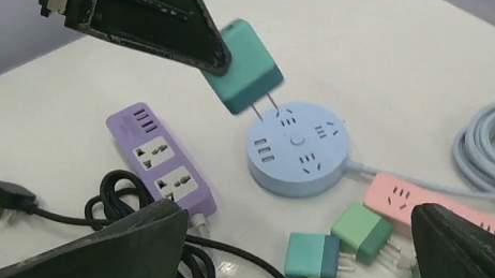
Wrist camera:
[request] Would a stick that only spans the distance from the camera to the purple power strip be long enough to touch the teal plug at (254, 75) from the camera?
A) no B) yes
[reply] B
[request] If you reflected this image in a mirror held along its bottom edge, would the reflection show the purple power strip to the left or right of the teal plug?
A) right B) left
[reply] B
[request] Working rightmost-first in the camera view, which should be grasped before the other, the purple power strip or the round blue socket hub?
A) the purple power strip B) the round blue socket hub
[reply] B
